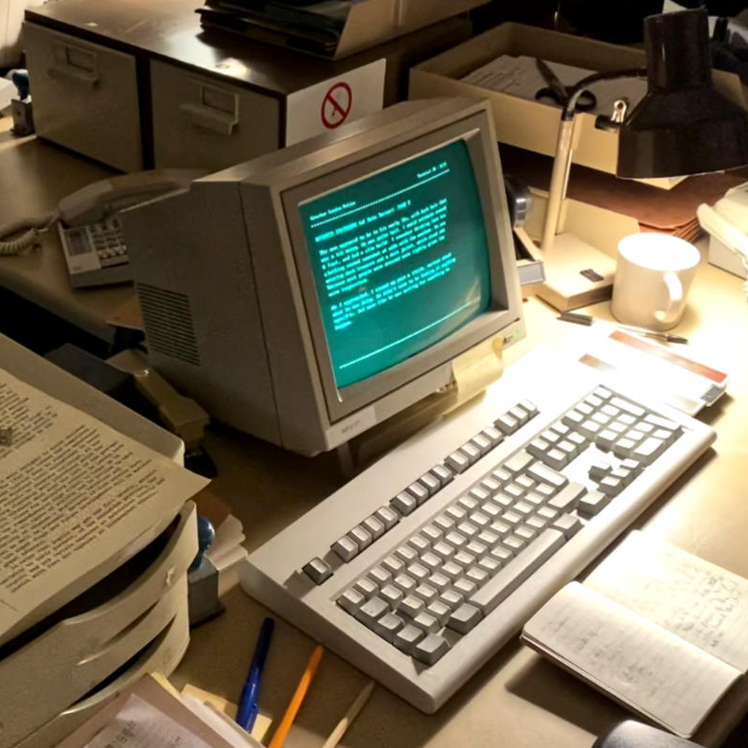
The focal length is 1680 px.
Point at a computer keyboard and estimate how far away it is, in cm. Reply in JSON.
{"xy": [471, 526], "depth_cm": 150.8}
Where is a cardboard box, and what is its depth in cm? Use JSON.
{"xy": [537, 114], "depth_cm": 193.2}
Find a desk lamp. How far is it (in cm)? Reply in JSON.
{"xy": [645, 143], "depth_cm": 164.4}
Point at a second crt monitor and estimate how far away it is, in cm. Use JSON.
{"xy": [331, 273], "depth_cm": 155.3}
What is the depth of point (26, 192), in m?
2.133
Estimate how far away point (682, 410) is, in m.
1.678
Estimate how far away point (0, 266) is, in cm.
195.1
